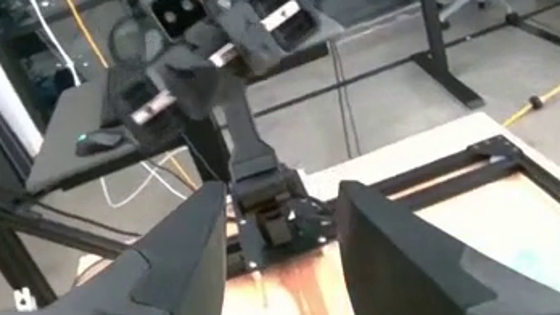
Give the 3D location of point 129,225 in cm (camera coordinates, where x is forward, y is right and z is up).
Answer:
(252.7, -73.7, -33.2)

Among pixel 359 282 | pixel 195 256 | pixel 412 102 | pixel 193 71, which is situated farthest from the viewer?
pixel 412 102

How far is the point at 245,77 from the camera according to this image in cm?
43.7

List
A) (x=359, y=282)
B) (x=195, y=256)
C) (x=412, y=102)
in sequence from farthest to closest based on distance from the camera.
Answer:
(x=412, y=102), (x=359, y=282), (x=195, y=256)

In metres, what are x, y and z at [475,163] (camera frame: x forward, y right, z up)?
(0.842, 0.303, -0.007)

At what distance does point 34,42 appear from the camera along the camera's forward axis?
3568 millimetres

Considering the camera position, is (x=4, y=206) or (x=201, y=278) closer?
(x=201, y=278)

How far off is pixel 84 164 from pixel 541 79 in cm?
230.6

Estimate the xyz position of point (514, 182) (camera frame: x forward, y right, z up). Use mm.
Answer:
(790, 338, -34)

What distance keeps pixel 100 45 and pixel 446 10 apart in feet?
7.977

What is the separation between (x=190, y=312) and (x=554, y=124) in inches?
99.06

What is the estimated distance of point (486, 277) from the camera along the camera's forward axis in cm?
7.0

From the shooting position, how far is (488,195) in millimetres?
784

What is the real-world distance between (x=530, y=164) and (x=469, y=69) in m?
2.303

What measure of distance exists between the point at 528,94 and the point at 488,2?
1.269 metres

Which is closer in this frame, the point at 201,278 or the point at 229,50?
the point at 201,278

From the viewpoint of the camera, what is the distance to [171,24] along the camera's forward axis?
45.4cm

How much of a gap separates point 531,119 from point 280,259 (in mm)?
1966

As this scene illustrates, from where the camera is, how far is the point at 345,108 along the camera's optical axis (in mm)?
2967

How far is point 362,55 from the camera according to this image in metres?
3.553

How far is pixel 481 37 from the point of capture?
10.645ft

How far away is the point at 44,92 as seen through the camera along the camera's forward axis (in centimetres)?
361.7
